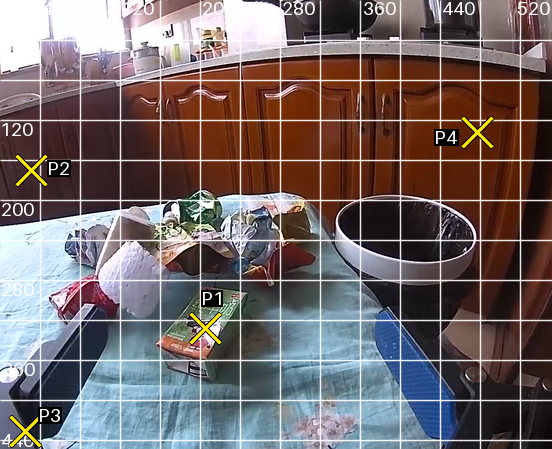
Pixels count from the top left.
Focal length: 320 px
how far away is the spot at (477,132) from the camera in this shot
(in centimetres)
65.7cm
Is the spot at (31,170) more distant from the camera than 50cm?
yes
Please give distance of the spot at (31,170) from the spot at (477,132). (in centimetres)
176.2cm
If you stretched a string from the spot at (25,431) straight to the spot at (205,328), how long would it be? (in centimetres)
21.2cm
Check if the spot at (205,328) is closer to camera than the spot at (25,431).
no
